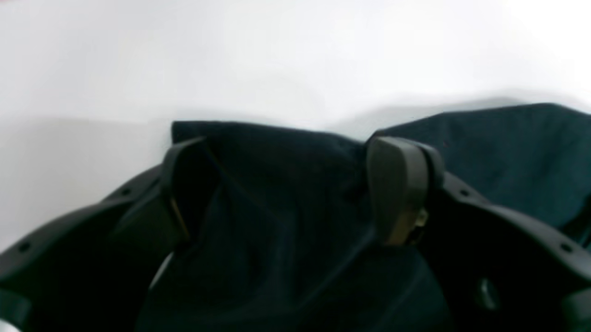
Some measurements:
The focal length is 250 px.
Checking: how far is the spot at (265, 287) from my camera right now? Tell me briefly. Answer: Seen from the camera, the spot at (265, 287) lies at a depth of 4.6 in.
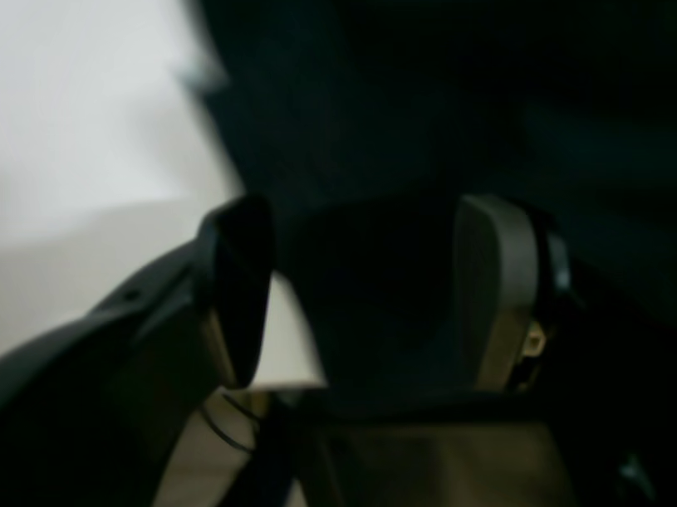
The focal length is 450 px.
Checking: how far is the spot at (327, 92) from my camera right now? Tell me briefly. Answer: Seen from the camera, the spot at (327, 92) lies at a depth of 5.4 in.
